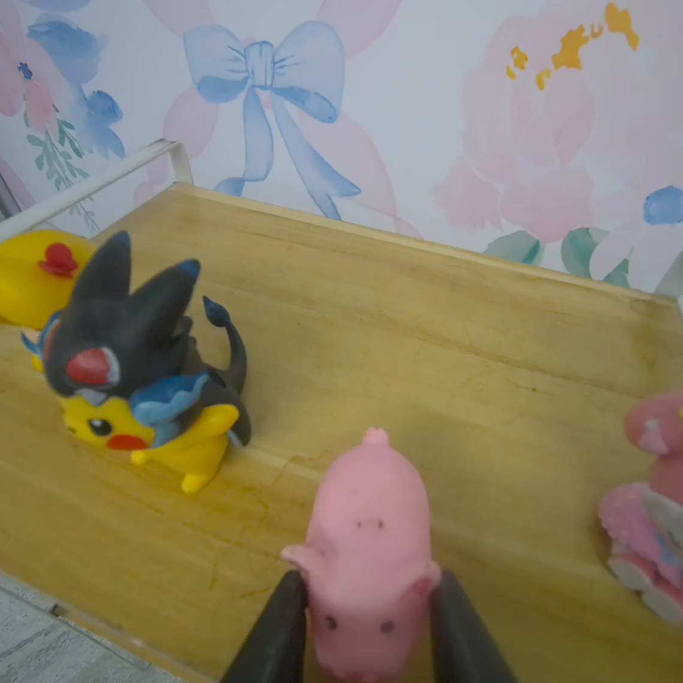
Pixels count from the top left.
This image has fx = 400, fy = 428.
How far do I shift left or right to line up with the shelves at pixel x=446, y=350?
right 2.9 centimetres

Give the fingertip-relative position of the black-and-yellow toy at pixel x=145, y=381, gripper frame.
left 5.4 centimetres, up 4.2 centimetres, forward 2.0 centimetres

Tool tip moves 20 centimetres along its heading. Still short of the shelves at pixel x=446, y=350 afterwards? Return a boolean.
false

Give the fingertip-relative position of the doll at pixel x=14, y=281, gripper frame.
left 9.2 centimetres, up 5.9 centimetres, forward 3.8 centimetres

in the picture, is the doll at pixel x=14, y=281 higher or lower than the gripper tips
higher

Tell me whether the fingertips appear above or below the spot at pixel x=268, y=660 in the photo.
above

